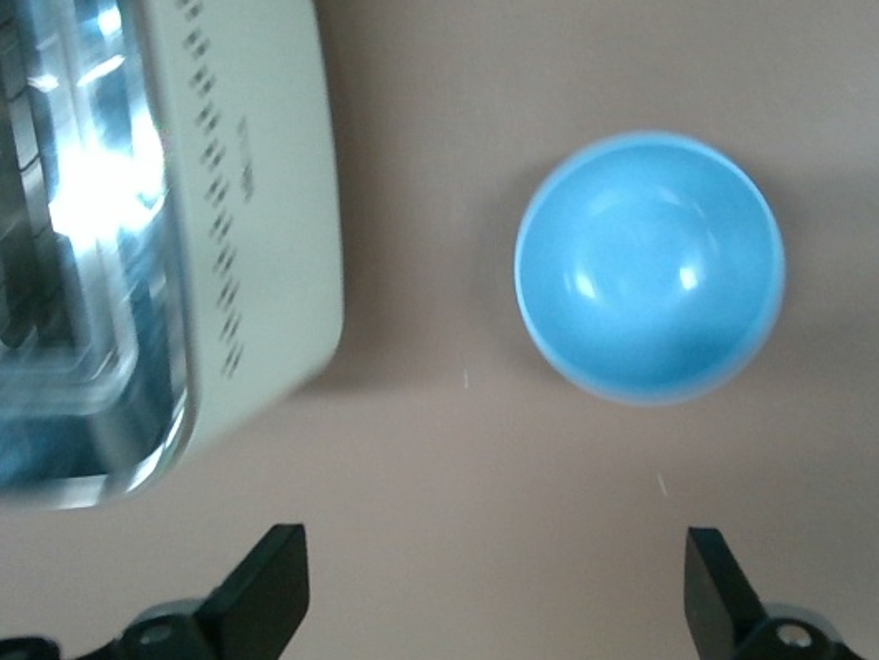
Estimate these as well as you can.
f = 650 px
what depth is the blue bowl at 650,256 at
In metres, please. 0.363m
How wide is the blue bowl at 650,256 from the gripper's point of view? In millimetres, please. 141mm
